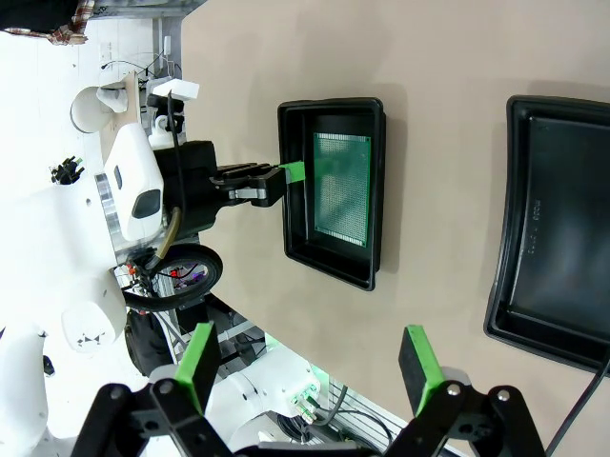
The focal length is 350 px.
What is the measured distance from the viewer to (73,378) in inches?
96.42

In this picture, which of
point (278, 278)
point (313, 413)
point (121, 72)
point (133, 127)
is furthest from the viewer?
point (121, 72)

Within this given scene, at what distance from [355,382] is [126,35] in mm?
3300

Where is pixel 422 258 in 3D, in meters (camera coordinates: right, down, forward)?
(0.116, 0.021, 0.320)

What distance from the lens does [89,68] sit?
2.292 metres

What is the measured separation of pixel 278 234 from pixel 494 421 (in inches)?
16.69

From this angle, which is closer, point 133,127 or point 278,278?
point 133,127

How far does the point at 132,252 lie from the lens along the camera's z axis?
27.2 centimetres

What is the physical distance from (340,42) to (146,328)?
1749 mm

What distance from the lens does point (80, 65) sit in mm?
2230

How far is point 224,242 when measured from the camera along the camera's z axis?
0.628 metres

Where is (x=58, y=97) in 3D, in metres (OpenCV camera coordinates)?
(-2.100, -1.195, 2.188)

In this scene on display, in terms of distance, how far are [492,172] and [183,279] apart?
1.817m

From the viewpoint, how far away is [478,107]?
0.779 feet

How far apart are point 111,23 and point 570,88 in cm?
338.8

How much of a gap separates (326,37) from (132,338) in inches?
71.42

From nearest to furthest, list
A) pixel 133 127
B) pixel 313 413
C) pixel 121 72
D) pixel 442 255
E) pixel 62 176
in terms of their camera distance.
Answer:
pixel 133 127 < pixel 442 255 < pixel 313 413 < pixel 62 176 < pixel 121 72

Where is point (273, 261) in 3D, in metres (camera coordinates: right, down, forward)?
(-0.048, 0.036, 0.518)

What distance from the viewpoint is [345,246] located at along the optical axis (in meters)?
0.392

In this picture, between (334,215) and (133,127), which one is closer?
(133,127)

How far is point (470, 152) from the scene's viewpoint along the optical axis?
0.256 m

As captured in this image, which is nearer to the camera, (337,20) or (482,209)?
(482,209)

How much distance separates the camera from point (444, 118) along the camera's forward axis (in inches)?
10.39
